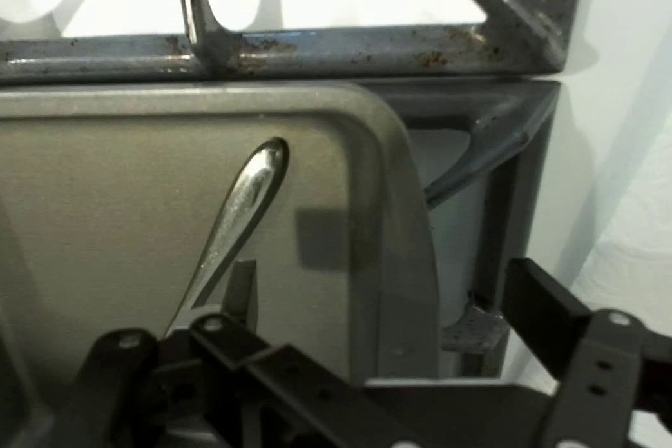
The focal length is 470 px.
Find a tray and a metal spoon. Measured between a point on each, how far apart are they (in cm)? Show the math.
Tray: pixel (92, 242), depth ≈ 21.1 cm
Metal spoon: pixel (243, 204), depth ≈ 18.7 cm
Difference across the image ≈ 7.2 cm
Depth difference = 21.1 - 18.7 = 2.4 cm
Distance = √(difference across the image² + depth difference²) = √(7.2² + 2.4²) = 7.6 cm
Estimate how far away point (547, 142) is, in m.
0.188
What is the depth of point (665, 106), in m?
0.177
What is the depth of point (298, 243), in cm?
19.9
